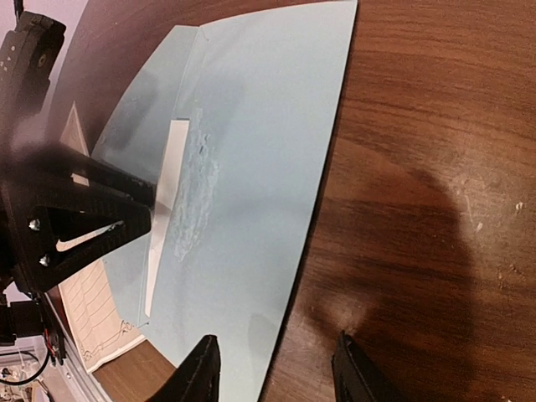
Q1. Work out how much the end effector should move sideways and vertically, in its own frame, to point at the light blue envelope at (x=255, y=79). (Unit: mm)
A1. 10 millimetres to the left / 88 millimetres up

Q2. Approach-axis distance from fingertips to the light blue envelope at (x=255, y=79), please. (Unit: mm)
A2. around 84 millimetres

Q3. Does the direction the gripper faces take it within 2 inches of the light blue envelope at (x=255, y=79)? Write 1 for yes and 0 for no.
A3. 0

